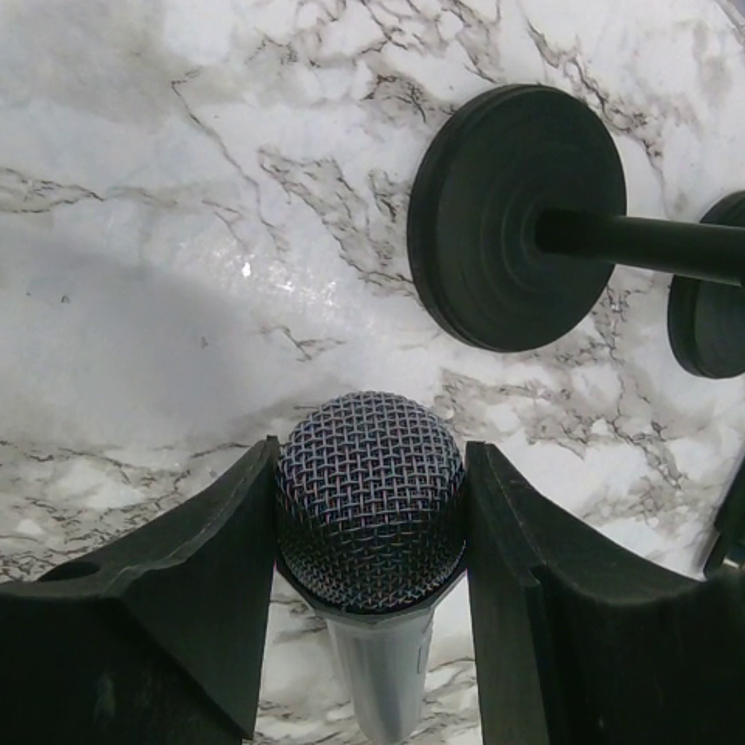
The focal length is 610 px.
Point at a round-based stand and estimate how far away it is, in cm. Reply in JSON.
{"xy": [522, 151], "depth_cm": 23.3}
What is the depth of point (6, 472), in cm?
18.8
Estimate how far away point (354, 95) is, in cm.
20.9
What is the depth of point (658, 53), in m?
0.277
